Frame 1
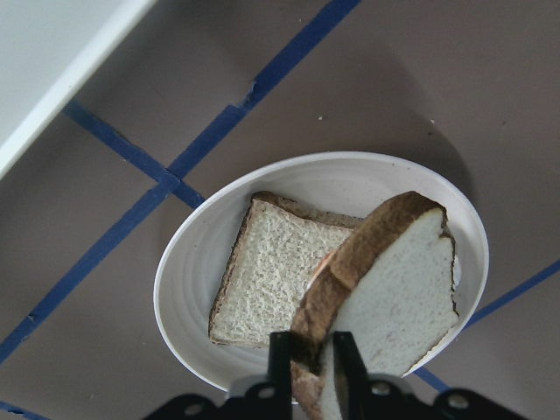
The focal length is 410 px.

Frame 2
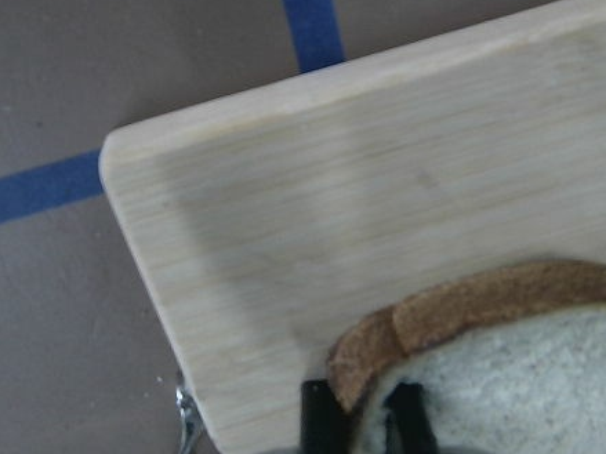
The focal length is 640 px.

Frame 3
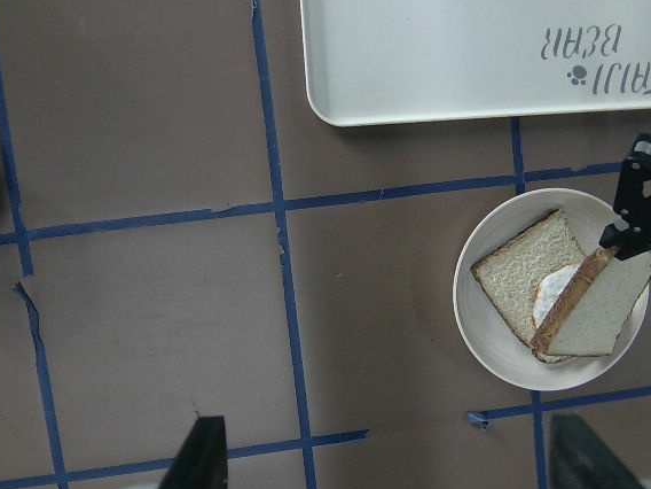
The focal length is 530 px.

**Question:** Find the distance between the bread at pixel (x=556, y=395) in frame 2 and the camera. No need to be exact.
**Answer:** ~6 inches.

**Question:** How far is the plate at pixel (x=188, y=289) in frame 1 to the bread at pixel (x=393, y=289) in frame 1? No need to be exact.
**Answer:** ~5 inches.

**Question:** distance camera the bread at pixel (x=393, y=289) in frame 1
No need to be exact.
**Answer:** ~7 inches.

